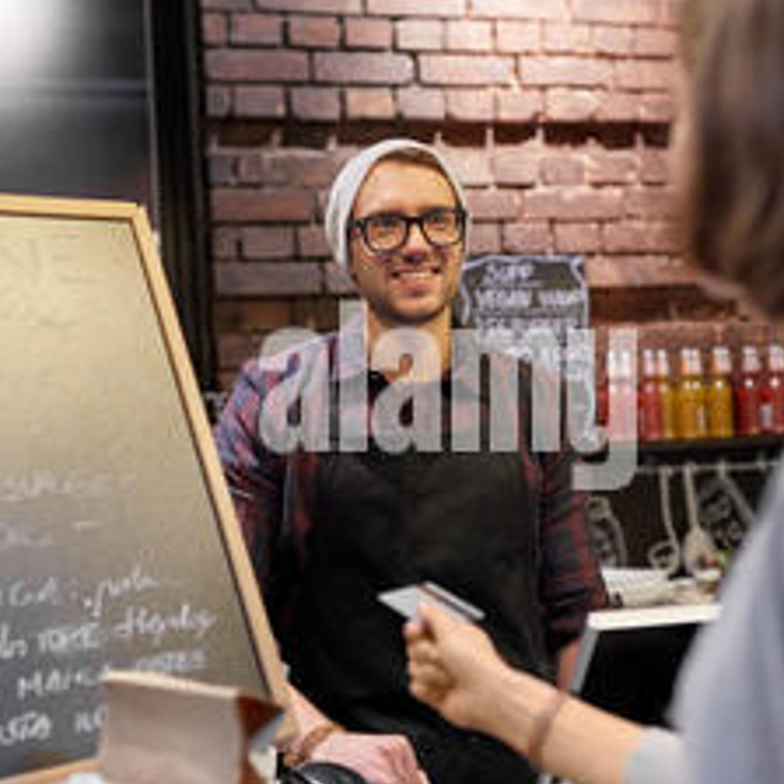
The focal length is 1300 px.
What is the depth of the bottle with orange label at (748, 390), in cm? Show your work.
Opposite edges: (748, 343), (748, 436)
Actual span ≈ 27.9 cm
Span in the image = 436 − 343 = 93 px
Distance from the camera = focal length × actual span / span in the image = 1300 × 27.9 / 93 = 390.0 cm
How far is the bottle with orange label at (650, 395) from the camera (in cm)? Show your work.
Opposite edges: (649, 348), (651, 441)
Actual span ≈ 27.2 cm
Span in the image = √((651 − 649)² + (441 − 348)²) = 93 px
Distance from the camera = focal length × actual span / span in the image = 1300 × 27.2 / 93 = 380.2 cm
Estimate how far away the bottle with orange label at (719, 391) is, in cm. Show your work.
Opposite edges: (719, 344), (722, 439)
Actual span ≈ 28.0 cm
Span in the image = √((722 − 719)² + (439 − 344)²) = 95 px
Distance from the camera = focal length × actual span / span in the image = 1300 × 28.0 / 95 = 383.2 cm
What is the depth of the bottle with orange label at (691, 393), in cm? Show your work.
Opposite edges: (689, 346), (692, 439)
Actual span ≈ 27.4 cm
Span in the image = √((692 − 689)² + (439 − 346)²) = 93 px
Distance from the camera = focal length × actual span / span in the image = 1300 × 27.4 / 93 = 383.0 cm
